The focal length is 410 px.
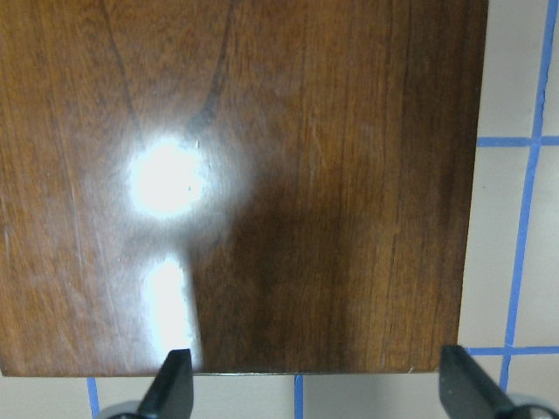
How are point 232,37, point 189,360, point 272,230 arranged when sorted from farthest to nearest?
1. point 272,230
2. point 232,37
3. point 189,360

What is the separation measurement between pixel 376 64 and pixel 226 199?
94 mm

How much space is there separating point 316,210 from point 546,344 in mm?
448

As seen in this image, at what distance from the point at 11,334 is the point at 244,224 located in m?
0.136

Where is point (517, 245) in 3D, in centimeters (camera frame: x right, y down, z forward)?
(25.8, 4.2, 45.5)

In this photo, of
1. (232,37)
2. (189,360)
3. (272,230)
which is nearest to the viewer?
(189,360)

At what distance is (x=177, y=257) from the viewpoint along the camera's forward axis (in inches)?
8.09

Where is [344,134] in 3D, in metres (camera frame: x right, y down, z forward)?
(0.027, -0.034, 0.192)

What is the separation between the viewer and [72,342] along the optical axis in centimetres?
21.4

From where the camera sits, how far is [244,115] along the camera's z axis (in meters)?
0.190

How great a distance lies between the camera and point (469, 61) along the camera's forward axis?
184 mm

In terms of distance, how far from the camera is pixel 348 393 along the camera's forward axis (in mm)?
481

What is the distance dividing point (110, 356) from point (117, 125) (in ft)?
0.398

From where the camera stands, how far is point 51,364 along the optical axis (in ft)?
0.709

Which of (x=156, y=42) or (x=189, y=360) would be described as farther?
(x=156, y=42)

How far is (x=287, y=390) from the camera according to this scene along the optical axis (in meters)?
0.475

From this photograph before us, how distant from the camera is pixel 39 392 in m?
0.472

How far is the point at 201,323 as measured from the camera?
0.213 m

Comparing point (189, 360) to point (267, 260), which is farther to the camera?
point (267, 260)

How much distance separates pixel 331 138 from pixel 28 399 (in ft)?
1.636

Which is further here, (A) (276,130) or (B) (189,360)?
(A) (276,130)

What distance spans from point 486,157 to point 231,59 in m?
0.334

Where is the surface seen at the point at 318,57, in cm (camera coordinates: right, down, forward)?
(1.4, -6.8, 18.4)
